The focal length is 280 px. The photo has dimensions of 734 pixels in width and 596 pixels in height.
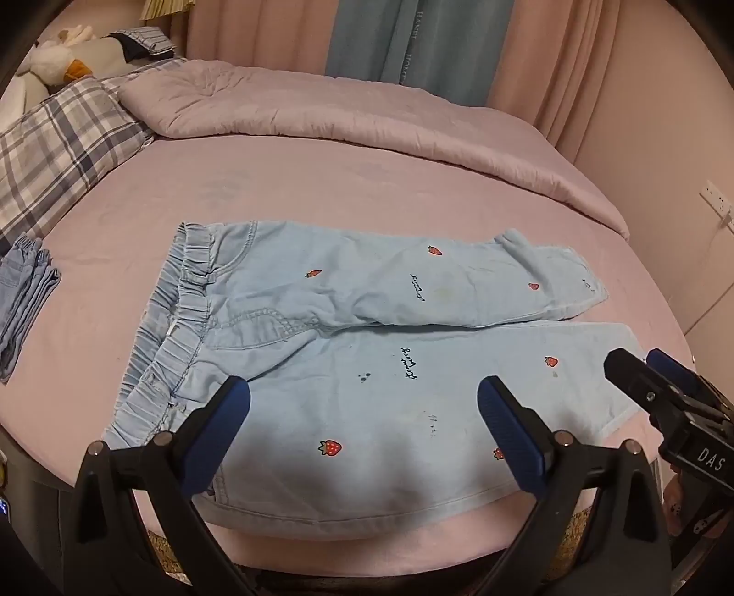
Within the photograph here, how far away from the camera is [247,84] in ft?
2.525

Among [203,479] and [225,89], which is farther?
[225,89]

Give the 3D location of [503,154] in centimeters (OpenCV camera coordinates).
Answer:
(34.7, -37.6, 60.0)

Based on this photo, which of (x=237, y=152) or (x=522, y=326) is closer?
(x=522, y=326)

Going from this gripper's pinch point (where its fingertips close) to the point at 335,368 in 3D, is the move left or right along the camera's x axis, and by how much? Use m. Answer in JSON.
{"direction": "left", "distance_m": 0.028}

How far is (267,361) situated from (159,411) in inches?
4.00

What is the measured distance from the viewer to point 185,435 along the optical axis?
0.064m

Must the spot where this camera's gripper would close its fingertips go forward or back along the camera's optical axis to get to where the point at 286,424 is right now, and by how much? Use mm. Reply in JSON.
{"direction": "forward", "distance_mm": 58}

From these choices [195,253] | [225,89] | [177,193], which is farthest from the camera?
[225,89]

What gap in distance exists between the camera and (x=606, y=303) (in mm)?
384

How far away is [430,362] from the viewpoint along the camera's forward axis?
246 millimetres

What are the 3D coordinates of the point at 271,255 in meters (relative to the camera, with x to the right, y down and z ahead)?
(-0.097, -0.044, 0.267)

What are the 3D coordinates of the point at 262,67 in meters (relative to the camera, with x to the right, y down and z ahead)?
(-0.516, -1.124, 0.945)

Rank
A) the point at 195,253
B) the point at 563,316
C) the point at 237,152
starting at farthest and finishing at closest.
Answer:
the point at 237,152
the point at 563,316
the point at 195,253

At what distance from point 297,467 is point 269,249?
20.4 centimetres

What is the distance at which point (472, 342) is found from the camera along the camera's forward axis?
26.6 centimetres

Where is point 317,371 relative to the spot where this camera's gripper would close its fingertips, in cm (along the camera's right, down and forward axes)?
(-4.2, 2.4, 9.4)

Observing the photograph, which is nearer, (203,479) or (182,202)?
(203,479)

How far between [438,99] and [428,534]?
1.363 metres

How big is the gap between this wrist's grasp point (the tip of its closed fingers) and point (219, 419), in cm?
7.2

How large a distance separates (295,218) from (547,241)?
467mm

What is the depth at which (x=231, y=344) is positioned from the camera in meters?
0.215

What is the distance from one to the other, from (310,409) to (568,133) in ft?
5.897

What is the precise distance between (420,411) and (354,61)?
1.403 meters

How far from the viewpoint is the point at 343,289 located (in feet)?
0.825

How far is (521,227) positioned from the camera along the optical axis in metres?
0.480

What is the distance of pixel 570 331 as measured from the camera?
30.7cm
